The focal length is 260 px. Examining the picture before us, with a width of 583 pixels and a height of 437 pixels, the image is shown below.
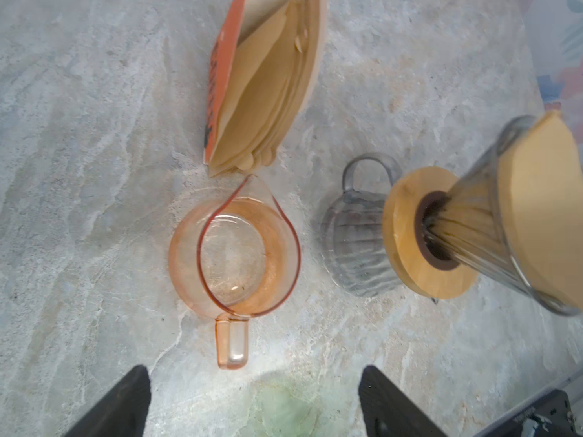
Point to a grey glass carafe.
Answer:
(356, 248)

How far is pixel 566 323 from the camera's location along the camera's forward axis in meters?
0.50

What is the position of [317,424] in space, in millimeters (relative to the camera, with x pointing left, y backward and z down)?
(-26, -273, 200)

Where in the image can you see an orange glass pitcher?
(233, 252)

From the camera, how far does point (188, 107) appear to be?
0.846ft

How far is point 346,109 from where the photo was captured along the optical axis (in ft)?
1.15

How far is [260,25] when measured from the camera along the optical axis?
0.20 metres

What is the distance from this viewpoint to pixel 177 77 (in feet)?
0.84

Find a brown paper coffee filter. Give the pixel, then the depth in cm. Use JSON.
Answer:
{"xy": [547, 206], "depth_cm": 16.0}

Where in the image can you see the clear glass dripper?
(478, 219)

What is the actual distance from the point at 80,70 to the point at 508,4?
0.72m

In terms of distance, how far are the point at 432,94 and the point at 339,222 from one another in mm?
283

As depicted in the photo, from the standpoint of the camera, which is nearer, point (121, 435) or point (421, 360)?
point (121, 435)

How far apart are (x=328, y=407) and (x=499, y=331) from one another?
0.30 m

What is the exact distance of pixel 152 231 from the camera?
0.23 meters

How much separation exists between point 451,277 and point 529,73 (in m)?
0.54

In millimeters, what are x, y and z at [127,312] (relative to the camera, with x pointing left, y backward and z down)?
(142, -208, 75)

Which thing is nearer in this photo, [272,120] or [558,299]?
[558,299]

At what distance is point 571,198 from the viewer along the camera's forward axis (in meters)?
0.17

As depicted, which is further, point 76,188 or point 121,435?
point 76,188

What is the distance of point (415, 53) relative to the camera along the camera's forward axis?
16.76 inches
